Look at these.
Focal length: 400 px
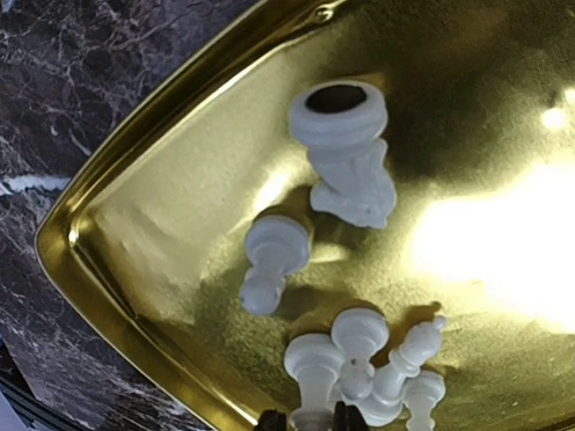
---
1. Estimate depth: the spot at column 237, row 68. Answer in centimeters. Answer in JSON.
{"value_cm": 7.5}
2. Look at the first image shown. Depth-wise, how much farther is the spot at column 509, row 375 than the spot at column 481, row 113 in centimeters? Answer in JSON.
{"value_cm": 3.5}
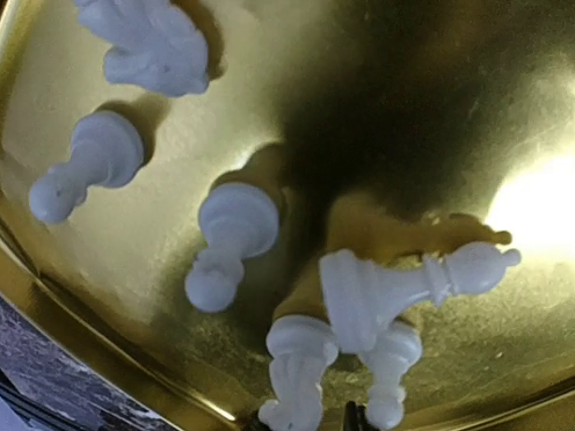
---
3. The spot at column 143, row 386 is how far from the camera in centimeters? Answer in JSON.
{"value_cm": 12.1}
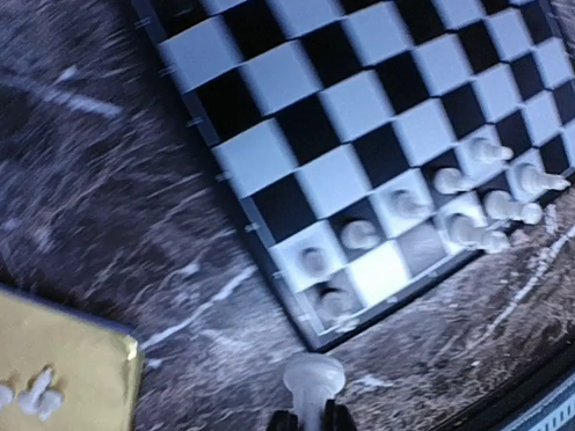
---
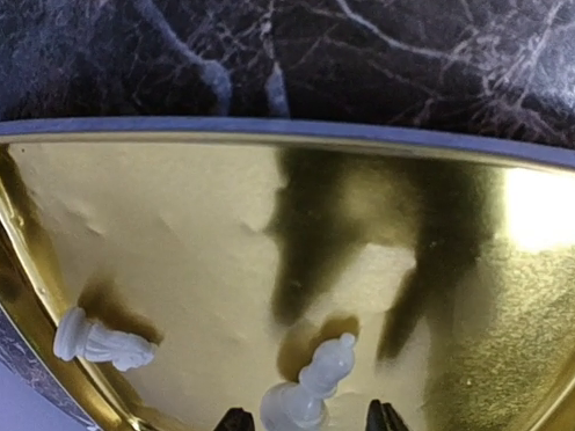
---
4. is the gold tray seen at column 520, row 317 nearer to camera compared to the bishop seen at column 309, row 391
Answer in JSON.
{"value": true}
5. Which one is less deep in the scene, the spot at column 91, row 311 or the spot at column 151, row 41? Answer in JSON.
{"value": "spot at column 151, row 41"}
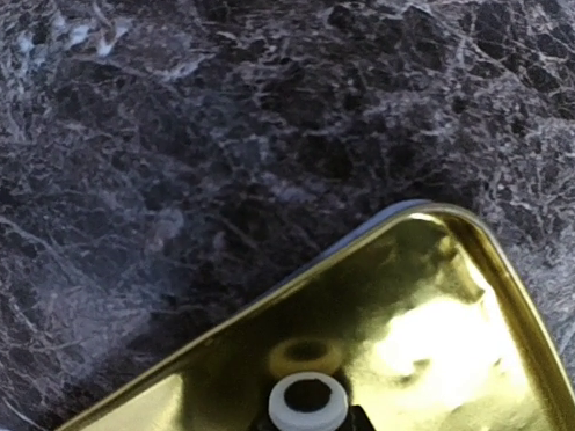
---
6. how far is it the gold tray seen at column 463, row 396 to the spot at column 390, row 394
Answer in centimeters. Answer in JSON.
{"value_cm": 2.1}
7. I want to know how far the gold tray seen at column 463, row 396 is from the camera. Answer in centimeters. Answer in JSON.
{"value_cm": 9.3}
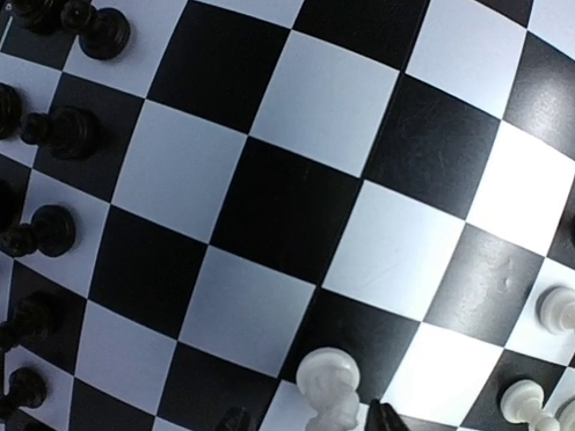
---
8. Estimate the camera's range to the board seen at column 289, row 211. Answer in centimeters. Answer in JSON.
{"value_cm": 10.6}
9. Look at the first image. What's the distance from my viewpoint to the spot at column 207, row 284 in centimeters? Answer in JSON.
{"value_cm": 11.2}
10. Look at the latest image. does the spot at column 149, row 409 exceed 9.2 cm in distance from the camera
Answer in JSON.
{"value": true}
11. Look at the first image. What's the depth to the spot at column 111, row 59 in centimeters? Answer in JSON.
{"value_cm": 8.5}
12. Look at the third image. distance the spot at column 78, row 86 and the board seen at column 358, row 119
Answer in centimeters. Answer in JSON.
{"value_cm": 16.4}
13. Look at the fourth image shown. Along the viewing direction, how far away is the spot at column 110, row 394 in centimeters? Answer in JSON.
{"value_cm": 15.4}
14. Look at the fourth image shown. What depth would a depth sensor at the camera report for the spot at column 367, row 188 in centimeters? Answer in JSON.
{"value_cm": 6.6}
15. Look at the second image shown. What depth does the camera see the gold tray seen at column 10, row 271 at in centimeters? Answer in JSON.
{"value_cm": 10.6}
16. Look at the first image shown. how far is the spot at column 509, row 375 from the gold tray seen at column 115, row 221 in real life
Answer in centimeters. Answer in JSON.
{"value_cm": 12.9}
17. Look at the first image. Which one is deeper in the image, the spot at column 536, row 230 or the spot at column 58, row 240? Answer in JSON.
{"value": "spot at column 58, row 240"}
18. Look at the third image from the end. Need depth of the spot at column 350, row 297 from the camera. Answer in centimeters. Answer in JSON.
{"value_cm": 8.3}
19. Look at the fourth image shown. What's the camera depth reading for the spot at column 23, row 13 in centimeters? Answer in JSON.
{"value_cm": 6.4}
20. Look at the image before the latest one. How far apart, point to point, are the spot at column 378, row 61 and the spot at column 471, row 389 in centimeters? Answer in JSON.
{"value_cm": 8.6}
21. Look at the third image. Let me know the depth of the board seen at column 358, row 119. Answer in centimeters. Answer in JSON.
{"value_cm": 21.4}
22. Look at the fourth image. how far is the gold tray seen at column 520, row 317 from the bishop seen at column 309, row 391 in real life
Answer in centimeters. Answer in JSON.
{"value_cm": 5.5}
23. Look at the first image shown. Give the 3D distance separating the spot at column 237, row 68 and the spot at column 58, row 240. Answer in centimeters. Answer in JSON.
{"value_cm": 8.1}
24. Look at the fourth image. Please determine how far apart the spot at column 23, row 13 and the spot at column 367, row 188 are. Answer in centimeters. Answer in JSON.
{"value_cm": 7.9}
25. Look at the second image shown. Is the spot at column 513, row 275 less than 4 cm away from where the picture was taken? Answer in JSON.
{"value": false}
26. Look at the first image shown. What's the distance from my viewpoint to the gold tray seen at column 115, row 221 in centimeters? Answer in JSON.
{"value_cm": 10.8}
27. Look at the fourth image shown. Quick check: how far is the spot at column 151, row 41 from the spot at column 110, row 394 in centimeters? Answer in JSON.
{"value_cm": 15.3}
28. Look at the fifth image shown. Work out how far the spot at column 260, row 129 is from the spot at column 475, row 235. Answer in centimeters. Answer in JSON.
{"value_cm": 5.3}
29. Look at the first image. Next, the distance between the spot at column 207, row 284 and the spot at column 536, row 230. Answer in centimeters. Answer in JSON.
{"value_cm": 8.8}
